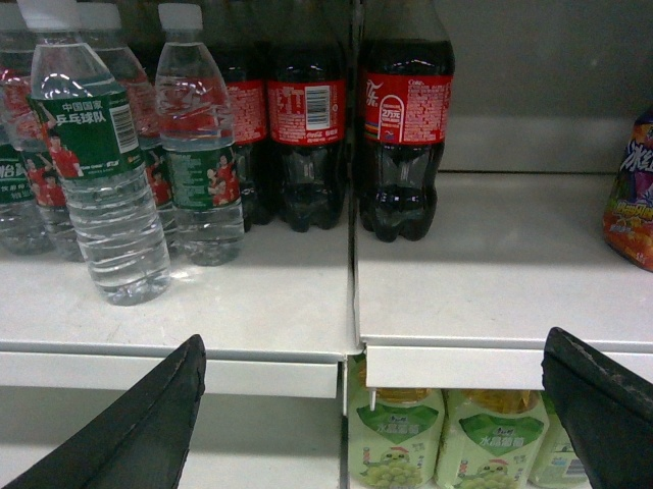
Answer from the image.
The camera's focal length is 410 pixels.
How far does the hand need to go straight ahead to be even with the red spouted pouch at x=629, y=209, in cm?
Approx. 27.9 centimeters.
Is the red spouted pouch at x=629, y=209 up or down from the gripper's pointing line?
Down.
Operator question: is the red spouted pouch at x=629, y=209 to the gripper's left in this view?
No
